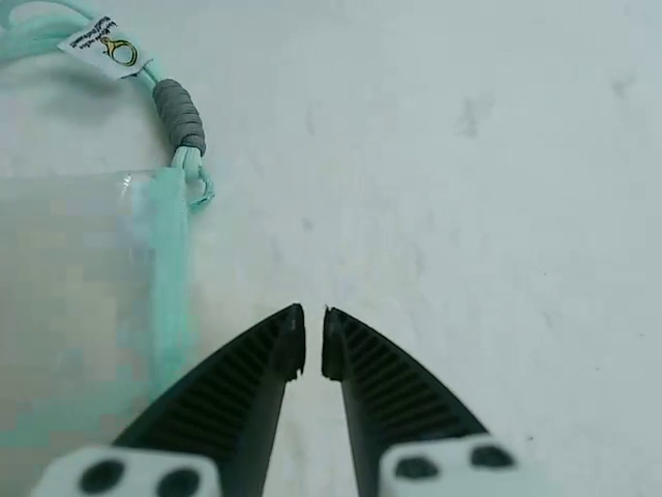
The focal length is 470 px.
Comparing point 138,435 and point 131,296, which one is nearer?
point 138,435

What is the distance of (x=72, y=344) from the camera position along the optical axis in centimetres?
17.5

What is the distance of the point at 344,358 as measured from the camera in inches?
4.44

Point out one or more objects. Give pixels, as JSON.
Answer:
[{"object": "teal cord", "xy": [63, 25]}]

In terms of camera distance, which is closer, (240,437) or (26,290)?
(240,437)

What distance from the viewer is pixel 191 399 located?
9.3 cm

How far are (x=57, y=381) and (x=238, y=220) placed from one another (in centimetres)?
9.5

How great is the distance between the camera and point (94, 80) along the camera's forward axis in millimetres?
240

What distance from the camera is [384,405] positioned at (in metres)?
0.094

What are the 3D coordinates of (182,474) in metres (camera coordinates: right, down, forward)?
(-0.025, 0.035, 0.073)

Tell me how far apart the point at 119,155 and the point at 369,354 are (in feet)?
0.565

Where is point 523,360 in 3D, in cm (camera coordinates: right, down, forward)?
(8.2, 5.0, 20.9)

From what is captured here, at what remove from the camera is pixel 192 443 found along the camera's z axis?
0.082 metres

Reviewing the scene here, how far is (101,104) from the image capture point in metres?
0.234

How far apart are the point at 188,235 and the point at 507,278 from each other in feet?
0.496

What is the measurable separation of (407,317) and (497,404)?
5.2 cm

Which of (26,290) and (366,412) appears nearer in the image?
(366,412)

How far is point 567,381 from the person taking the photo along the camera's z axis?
0.208 m
